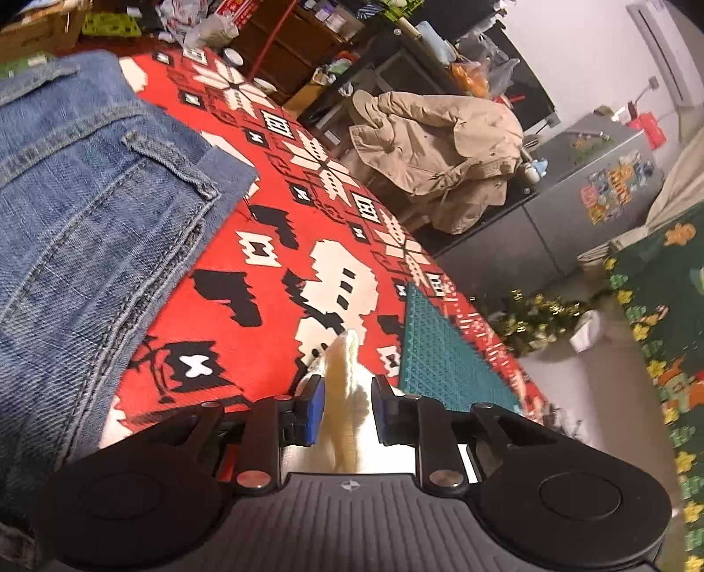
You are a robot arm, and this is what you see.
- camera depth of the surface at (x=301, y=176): 10.8 inches
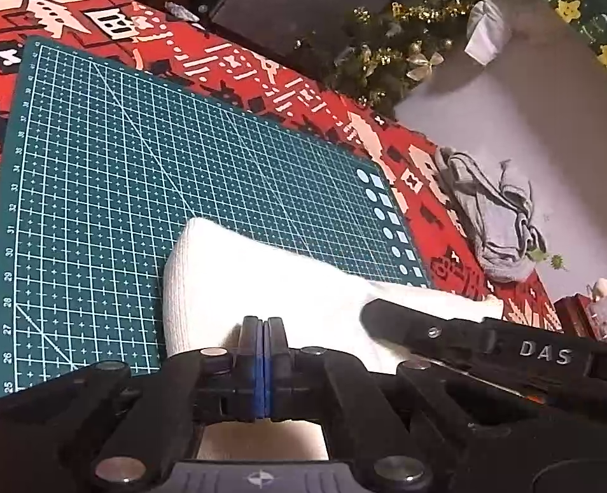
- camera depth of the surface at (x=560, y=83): 44.5 inches
